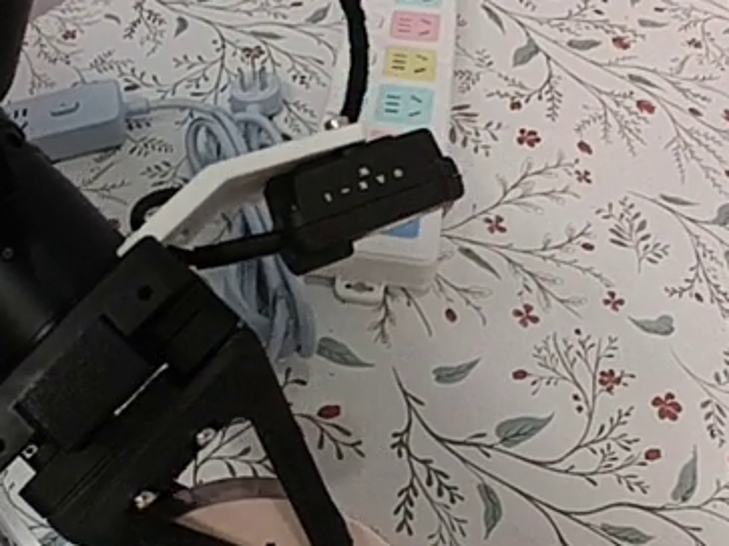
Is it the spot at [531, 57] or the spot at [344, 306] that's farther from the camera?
The spot at [531, 57] is more distant.
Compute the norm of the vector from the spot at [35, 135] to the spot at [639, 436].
About 0.404 m, straight-line.
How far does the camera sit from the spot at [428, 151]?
0.191 m.
